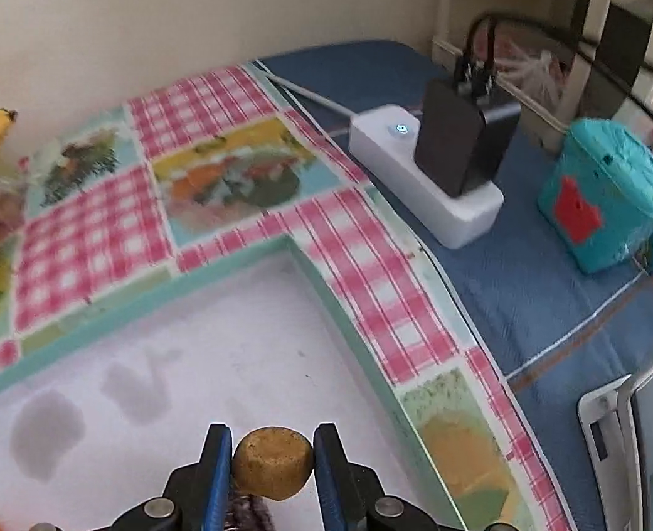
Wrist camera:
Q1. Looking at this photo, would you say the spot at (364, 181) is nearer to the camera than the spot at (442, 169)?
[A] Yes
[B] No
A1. B

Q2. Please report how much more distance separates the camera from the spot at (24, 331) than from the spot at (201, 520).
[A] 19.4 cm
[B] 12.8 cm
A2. B

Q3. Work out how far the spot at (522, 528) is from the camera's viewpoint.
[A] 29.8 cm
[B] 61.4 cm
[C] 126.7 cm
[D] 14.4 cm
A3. D

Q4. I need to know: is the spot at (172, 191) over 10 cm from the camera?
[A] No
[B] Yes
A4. B

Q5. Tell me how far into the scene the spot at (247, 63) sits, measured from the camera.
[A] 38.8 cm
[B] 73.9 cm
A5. A

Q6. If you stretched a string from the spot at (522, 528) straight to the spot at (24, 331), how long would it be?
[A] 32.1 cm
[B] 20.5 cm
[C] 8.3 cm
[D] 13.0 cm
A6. A

